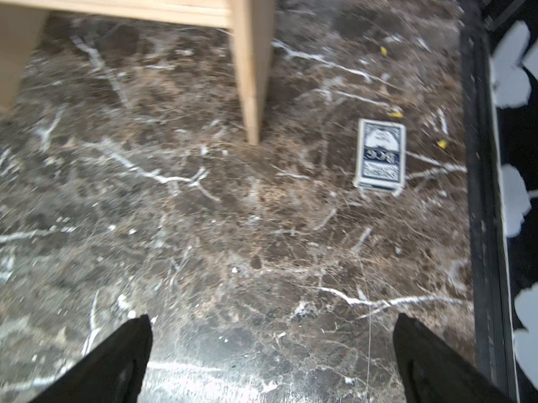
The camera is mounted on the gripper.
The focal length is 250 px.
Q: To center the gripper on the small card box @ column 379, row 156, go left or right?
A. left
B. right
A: B
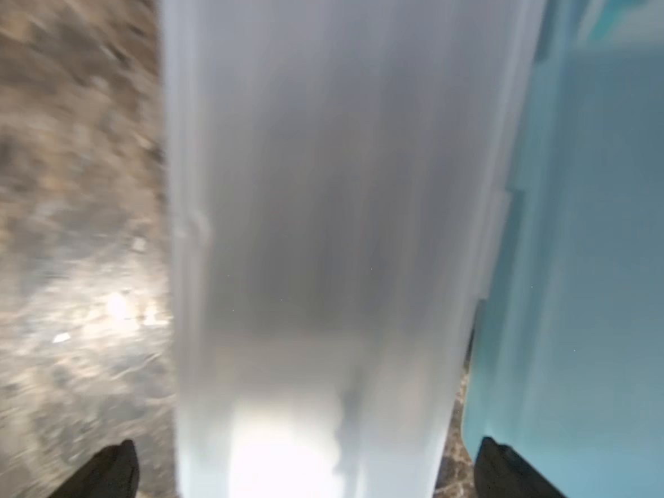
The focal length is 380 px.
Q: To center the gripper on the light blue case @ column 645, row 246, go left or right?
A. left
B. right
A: B
